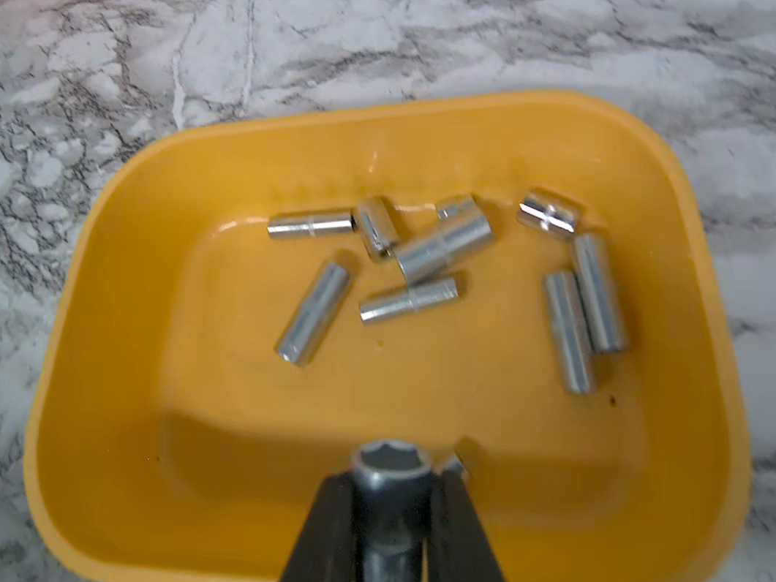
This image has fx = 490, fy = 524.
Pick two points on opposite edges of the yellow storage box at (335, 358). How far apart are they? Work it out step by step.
True size ≈ 24.2 cm
Edges: (45, 358), (734, 358)
Size in the image = 734 - 45 = 689 px
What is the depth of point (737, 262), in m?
0.217
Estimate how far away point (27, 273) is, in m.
0.296
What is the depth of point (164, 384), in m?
0.242
